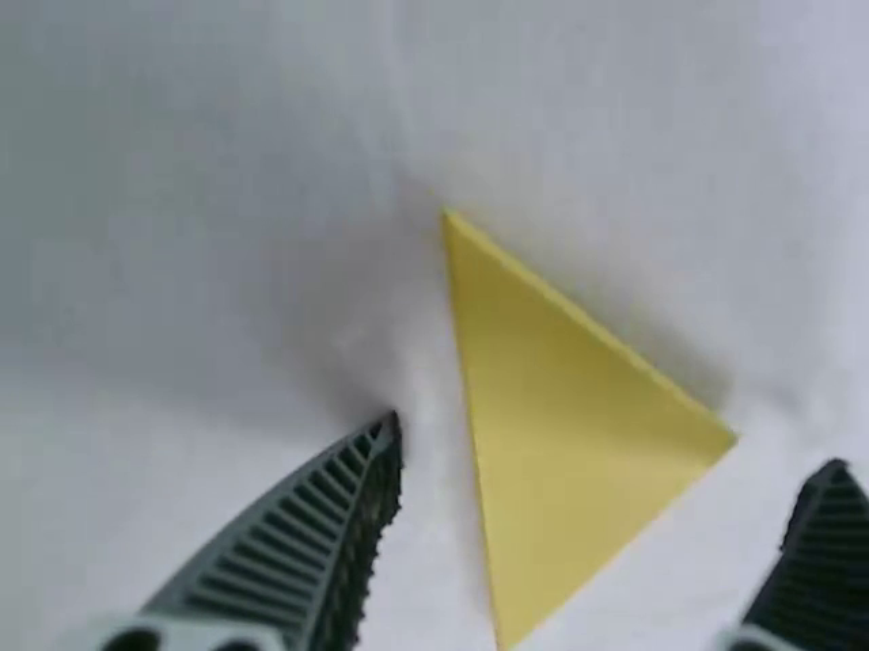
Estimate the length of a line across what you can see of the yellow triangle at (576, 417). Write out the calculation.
Physical span ≈ 4.5 cm
Edges: (470, 431), (698, 402)
Apparent span = sqrt((698 - 470)^2 + (431 - 402)^2) = 230 px
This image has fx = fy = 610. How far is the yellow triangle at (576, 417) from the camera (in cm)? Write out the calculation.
Depth = focal length * physical span / apparent span = 610 * 4.5 / 230 = 11.9 cm
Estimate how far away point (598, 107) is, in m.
0.10
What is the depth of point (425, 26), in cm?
9.3
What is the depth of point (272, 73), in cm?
9.5
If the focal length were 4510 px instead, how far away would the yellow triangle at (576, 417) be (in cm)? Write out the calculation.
Depth = focal length * physical span / apparent span = 4510 * 4.5 / 230 = 88.2 cm
